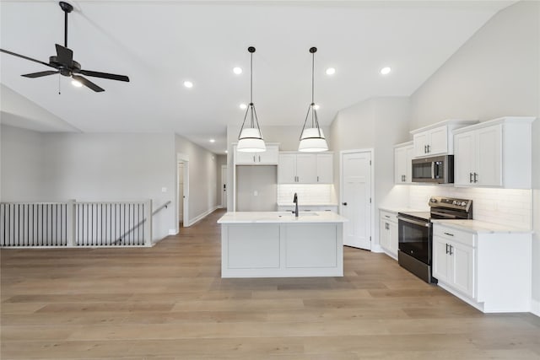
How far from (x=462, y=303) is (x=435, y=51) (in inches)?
141

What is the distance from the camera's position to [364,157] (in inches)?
200

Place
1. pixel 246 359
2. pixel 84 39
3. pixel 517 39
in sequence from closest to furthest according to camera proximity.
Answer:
pixel 246 359 < pixel 517 39 < pixel 84 39

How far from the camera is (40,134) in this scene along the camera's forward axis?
252 inches

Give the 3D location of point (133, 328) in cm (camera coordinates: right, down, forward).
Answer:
(-135, 147, 243)

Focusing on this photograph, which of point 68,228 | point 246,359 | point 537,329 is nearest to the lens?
point 246,359

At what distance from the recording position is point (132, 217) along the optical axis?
670 centimetres

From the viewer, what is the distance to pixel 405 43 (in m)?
3.62

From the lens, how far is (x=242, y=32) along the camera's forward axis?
3.37 meters

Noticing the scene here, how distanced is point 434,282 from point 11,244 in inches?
320

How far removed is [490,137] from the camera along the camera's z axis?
9.34 feet

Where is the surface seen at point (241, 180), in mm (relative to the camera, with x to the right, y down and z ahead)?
(-736, 22, 6422)

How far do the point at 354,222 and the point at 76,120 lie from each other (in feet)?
22.4

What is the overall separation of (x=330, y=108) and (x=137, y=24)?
3805 mm

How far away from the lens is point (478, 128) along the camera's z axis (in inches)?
118

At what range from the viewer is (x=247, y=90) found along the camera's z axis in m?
4.73

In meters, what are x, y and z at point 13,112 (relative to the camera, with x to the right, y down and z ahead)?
(-4.87, -1.28, 4.68)

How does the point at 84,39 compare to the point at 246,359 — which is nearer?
the point at 246,359

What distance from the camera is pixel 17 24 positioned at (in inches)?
128

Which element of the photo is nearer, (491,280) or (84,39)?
(491,280)

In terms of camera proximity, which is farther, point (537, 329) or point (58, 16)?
point (58, 16)

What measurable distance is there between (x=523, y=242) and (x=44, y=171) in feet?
31.1

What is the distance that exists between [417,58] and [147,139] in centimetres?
630
